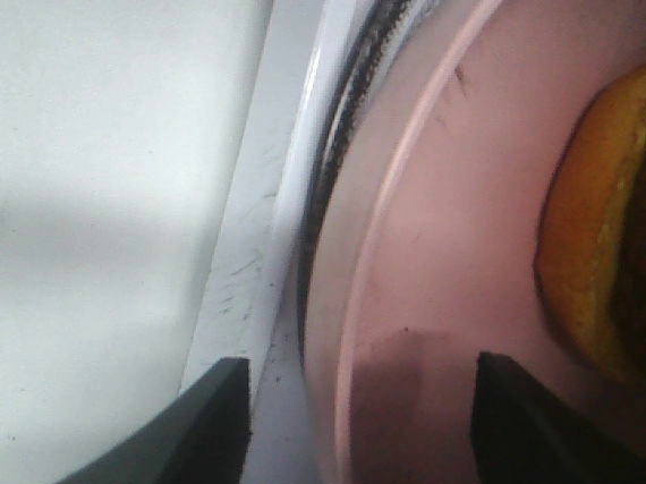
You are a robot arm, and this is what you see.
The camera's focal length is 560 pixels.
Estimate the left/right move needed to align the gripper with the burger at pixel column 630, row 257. 7.3 centimeters to the right.
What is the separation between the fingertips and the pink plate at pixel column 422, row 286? ~4.2 centimeters.
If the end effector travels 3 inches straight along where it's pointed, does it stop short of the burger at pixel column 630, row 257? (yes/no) No.
